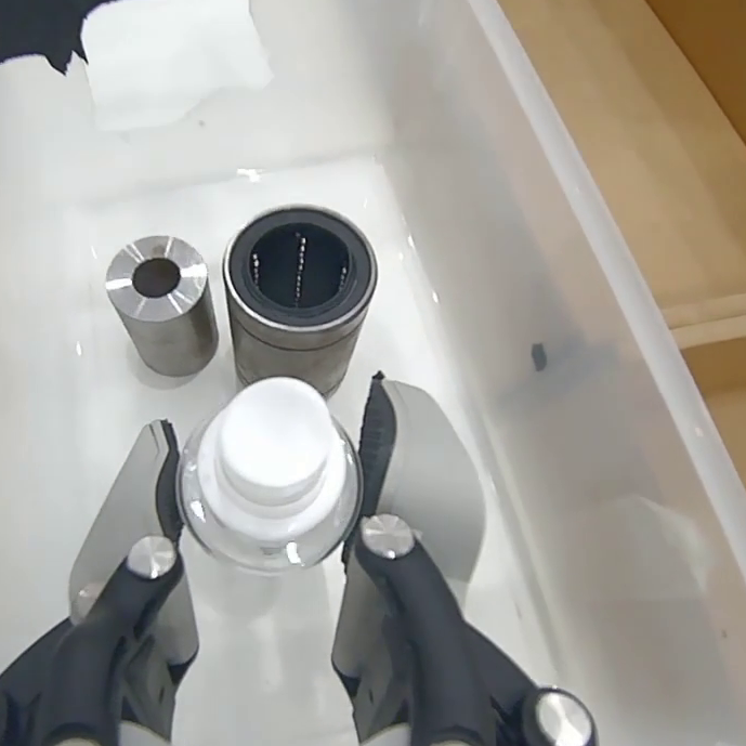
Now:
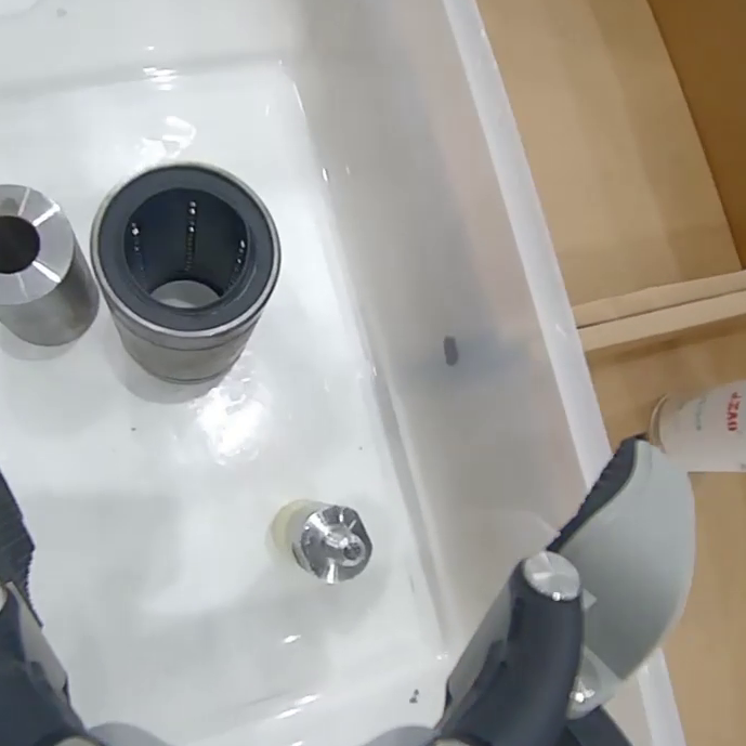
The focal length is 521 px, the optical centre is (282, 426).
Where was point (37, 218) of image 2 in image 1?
[179, 258]
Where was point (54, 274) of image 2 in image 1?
[189, 299]
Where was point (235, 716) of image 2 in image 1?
out of view
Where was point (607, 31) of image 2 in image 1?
[668, 110]
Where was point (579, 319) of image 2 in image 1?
[669, 321]
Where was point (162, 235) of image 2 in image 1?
[277, 269]
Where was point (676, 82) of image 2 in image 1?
[742, 146]
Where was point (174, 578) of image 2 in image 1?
[274, 592]
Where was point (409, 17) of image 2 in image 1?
[479, 89]
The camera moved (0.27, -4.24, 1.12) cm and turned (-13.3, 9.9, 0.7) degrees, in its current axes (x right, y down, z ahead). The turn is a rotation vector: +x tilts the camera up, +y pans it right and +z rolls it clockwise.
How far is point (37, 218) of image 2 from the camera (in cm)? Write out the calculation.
Match in image 1: (179, 258)
Lens distortion: small
With the camera's turn undone = (179, 258) rotated by (13.3, -9.9, -0.7) degrees = (59, 98)
Shift in y = 98 - 218 = -120 px
Pixels from centre = 98 - 426 = -328 px
Depth = (focal length * move down - pixels from centre * move ahead) / shift = (521 * (-4.24) - (-328) * 1.12) / (-120) = (-2209.04 - (-367.36)) / (-120) = -1841.68 / (-120) = 15.3 cm
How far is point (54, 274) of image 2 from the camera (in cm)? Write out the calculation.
Match in image 1: (189, 299)
Lens distortion: small
With the camera's turn undone = (189, 299) rotated by (13.3, -9.9, -0.7) degrees = (75, 152)
Shift in y = 152 - 274 = -122 px
Pixels from centre = 152 - 426 = -274 px
Depth = (focal length * move down - pixels from centre * move ahead) / shift = (521 * (-4.24) - (-274) * 1.12) / (-122) = (-2209.04 - (-306.88)) / (-122) = -1902.16 / (-122) = 15.6 cm
